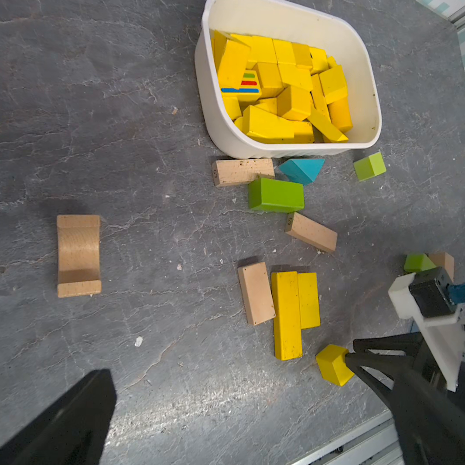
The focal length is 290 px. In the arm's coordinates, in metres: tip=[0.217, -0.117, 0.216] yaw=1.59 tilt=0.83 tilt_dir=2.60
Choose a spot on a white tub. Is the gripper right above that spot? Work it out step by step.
White tub: at (242, 11)
Where the gripper would land: (138, 324)
Error right in the image ≈ 0.077 m
Error up in the image ≈ 0.310 m
Image right, in the arm's axes = (cos(yaw), sin(yaw)) = (cos(1.59), sin(1.59)) = (-0.019, 1.000)
Image up, in the arm's axes = (-sin(yaw), cos(yaw)) = (-1.000, -0.019)
Move = error right × image right + error up × image up = 0.077 × (-0.019, 1.000) + 0.310 × (-1.000, -0.019) = (-0.311, 0.071) m
Target = tip + move = (0.217, -0.117) + (-0.311, 0.071) = (-0.094, -0.046) m
Length of the move = √((-0.311)² + 0.071²) = 0.319 m
Lined up (within 0.02 m)? 0.319 ≥ 0.02, so no
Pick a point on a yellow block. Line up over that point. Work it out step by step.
Yellow block: at (282, 280)
Where the gripper would land: (138, 324)
Error right in the image ≈ 0.152 m
Error up in the image ≈ 0.038 m
Image right, in the arm's axes = (cos(yaw), sin(yaw)) = (cos(1.59), sin(1.59)) = (-0.019, 1.000)
Image up, in the arm's axes = (-sin(yaw), cos(yaw)) = (-1.000, -0.019)
Move = error right × image right + error up × image up = 0.152 × (-0.019, 1.000) + 0.038 × (-1.000, -0.019) = (-0.041, 0.151) m
Target = tip + move = (0.217, -0.117) + (-0.041, 0.151) = (0.176, 0.034) m
Length of the move = √((-0.041)² + 0.151²) = 0.156 m
Already lined up (within 0.02 m)? 0.156 ≥ 0.02, so no
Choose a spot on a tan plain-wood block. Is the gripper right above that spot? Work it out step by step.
Tan plain-wood block: at (303, 227)
Where the gripper would land: (138, 324)
Error right in the image ≈ 0.183 m
Error up in the image ≈ 0.098 m
Image right, in the arm's axes = (cos(yaw), sin(yaw)) = (cos(1.59), sin(1.59)) = (-0.019, 1.000)
Image up, in the arm's axes = (-sin(yaw), cos(yaw)) = (-1.000, -0.019)
Move = error right × image right + error up × image up = 0.183 × (-0.019, 1.000) + 0.098 × (-1.000, -0.019) = (-0.101, 0.181) m
Target = tip + move = (0.217, -0.117) + (-0.101, 0.181) = (0.116, 0.064) m
Length of the move = √((-0.101)² + 0.181²) = 0.207 m
Lined up (within 0.02 m)? 0.207 ≥ 0.02, so no
